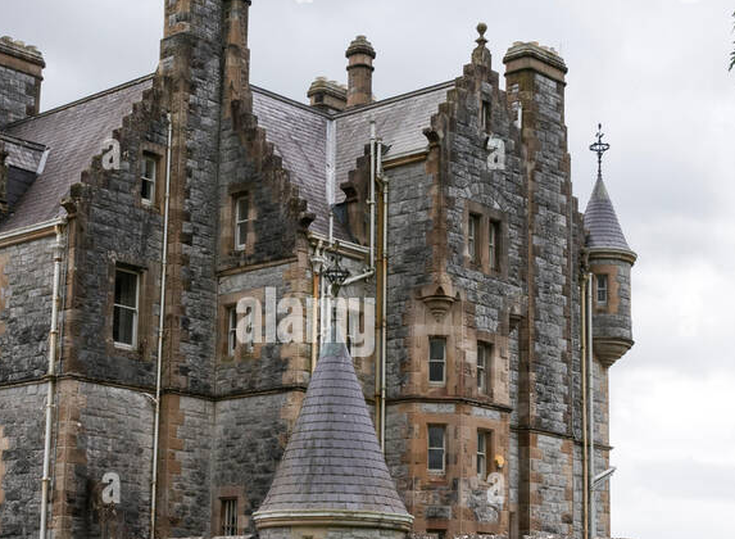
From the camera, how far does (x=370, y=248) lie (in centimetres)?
3233

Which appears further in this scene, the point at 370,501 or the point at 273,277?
the point at 273,277

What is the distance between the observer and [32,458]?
30116 mm

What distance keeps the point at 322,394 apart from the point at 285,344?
5471 mm

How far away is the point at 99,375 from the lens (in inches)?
1202

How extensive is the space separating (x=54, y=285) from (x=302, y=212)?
224 inches

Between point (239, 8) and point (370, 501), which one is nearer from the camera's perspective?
point (370, 501)

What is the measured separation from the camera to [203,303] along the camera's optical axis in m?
32.8

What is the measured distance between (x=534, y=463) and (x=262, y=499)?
6.90m

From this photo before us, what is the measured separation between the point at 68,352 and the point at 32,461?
2520 millimetres

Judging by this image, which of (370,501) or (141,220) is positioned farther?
(141,220)

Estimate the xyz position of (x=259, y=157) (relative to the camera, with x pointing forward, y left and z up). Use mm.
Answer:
(32831, 2505, 2589)

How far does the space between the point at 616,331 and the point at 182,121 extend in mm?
12879

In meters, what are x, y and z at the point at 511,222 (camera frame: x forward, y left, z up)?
(33.57, -3.38, 1.09)

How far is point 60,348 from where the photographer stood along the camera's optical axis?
3021 centimetres

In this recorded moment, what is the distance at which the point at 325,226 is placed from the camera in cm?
3245

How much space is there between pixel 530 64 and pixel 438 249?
6508 mm

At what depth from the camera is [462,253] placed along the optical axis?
31.9m

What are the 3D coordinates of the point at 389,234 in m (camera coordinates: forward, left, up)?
(32.38, -0.49, 0.80)

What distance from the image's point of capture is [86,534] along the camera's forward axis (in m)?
29.7

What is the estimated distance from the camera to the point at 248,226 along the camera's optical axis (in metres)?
33.1
